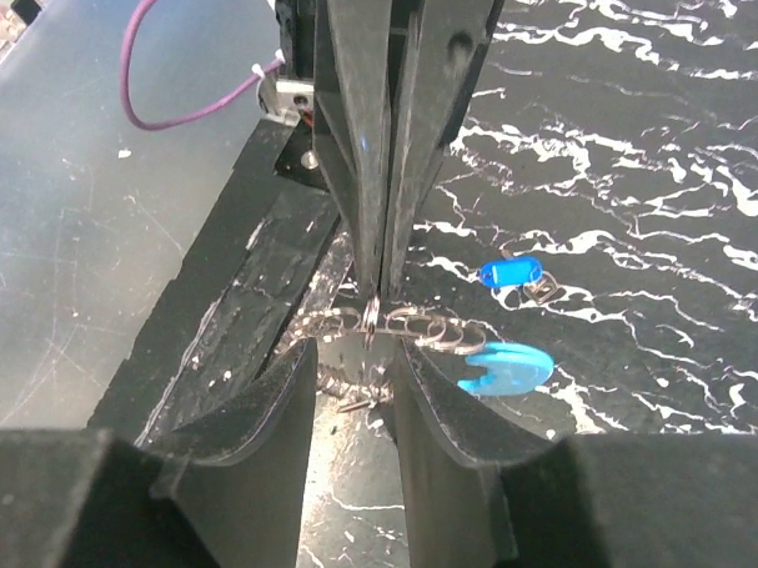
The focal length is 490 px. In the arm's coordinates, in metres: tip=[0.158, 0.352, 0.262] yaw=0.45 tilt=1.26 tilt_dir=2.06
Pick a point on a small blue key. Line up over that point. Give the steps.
Small blue key: at (517, 271)
Going straight down, the gripper lands at: (400, 434)
Error right in the image ≈ 0.100 m
Error up in the image ≈ 0.125 m
Image right, in the arm's axes = (cos(yaw), sin(yaw)) = (cos(0.45), sin(0.45)) = (0.900, 0.435)
Image up, in the arm's axes = (-sin(yaw), cos(yaw)) = (-0.435, 0.900)
Move = error right · image right + error up · image up = 0.100 · (0.900, 0.435) + 0.125 · (-0.435, 0.900) = (0.036, 0.156) m
New position = tip + move = (0.158, 0.352) + (0.036, 0.156) = (0.194, 0.508) m
Length of the move = √(0.036² + 0.156²) = 0.160 m
Already lined up (within 0.02 m)? 0.160 ≥ 0.02, so no
